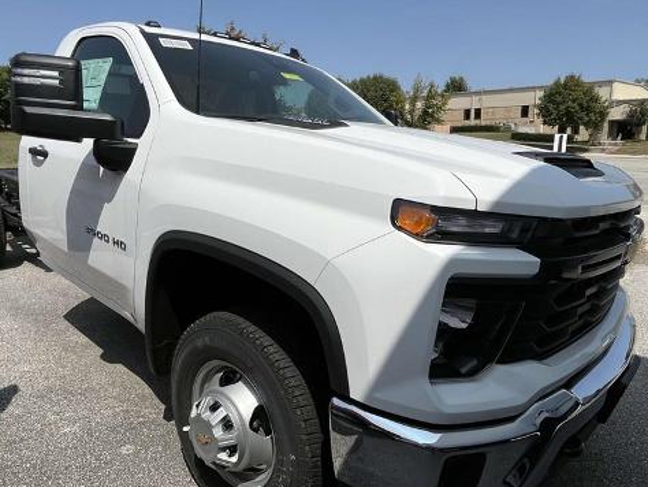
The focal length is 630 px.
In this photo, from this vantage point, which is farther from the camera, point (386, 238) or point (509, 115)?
point (509, 115)

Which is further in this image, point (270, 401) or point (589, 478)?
point (589, 478)

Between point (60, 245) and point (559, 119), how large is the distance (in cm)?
6146

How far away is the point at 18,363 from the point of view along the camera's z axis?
3.95 m

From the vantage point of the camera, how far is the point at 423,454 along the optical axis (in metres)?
1.77

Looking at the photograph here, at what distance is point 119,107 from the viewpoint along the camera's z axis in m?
3.12

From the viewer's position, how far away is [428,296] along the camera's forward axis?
1732 millimetres

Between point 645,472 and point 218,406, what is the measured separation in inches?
81.9

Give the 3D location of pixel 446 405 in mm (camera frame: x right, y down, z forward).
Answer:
(345, 456, 1772)

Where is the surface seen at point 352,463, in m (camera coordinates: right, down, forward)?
(0.08, 0.66, 1.90)

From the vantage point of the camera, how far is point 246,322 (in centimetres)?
225

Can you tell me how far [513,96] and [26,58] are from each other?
81321 mm

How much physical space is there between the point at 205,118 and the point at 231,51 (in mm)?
1060

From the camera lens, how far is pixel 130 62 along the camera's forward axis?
10.2 ft

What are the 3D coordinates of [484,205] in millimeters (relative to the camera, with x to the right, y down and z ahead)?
(452, -106, 1762)

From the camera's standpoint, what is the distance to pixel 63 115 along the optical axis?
96.6 inches

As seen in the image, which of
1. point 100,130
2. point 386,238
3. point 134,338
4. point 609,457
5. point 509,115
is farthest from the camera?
point 509,115

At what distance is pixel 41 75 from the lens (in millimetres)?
2436

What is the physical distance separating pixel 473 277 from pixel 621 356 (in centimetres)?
109

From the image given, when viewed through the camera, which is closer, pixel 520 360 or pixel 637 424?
pixel 520 360

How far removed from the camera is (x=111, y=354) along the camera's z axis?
4.13 meters

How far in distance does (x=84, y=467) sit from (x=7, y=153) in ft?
80.0

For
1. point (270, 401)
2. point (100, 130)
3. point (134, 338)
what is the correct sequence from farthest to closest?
1. point (134, 338)
2. point (100, 130)
3. point (270, 401)
